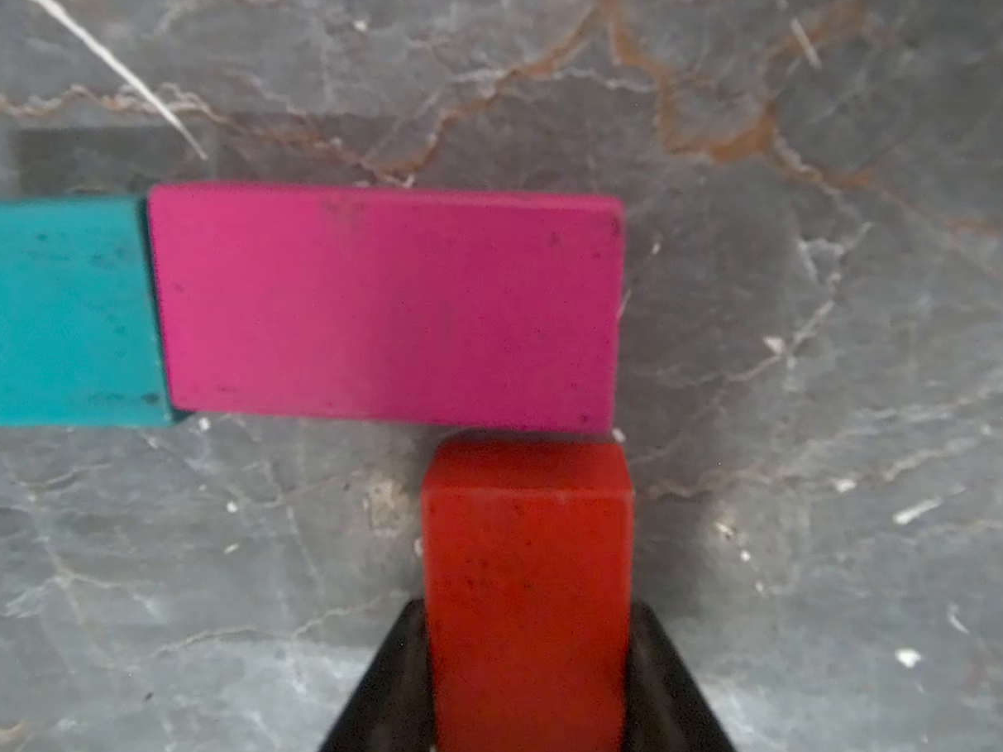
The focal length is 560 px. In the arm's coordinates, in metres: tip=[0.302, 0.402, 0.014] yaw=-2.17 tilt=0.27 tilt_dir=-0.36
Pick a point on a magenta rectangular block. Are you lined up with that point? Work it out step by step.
Magenta rectangular block: at (386, 308)
Spot straight below the gripper: (543, 625)
Error right in the picture ≈ -0.019 m
Error up in the picture ≈ 0.054 m
Picture right, in the arm's axes = (cos(yaw), sin(yaw)) = (cos(-2.17), sin(-2.17)) = (-0.564, -0.826)
Picture up, in the arm's axes = (-sin(yaw), cos(yaw)) = (0.826, -0.564)
Move = error right × picture right + error up × picture up = -0.019 × (-0.564, -0.826) + 0.054 × (0.826, -0.564) = (0.055, -0.015) m
New position = tip + move = (0.302, 0.402) + (0.055, -0.015) = (0.357, 0.387) m
Distance to move = √(0.055² + (-0.015)²) = 0.057 m
Lined up (within 0.02 m)? 0.057 ≥ 0.02, so no
